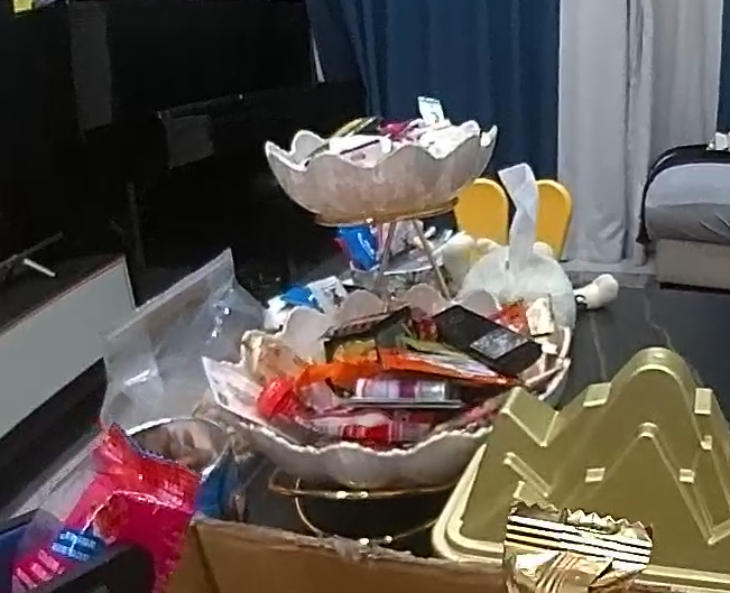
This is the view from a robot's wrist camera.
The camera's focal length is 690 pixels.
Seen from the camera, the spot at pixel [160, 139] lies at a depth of 166cm.
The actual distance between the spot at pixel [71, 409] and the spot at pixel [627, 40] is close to 212cm.
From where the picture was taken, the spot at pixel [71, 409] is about 165cm away.
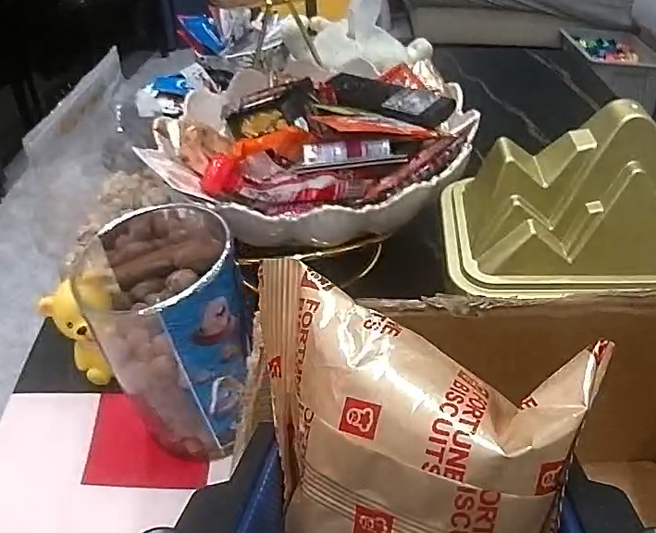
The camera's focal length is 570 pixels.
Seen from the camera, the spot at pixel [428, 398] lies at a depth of 9cm.
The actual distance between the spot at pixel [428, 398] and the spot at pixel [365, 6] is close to 69cm.
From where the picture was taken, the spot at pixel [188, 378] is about 31cm away.
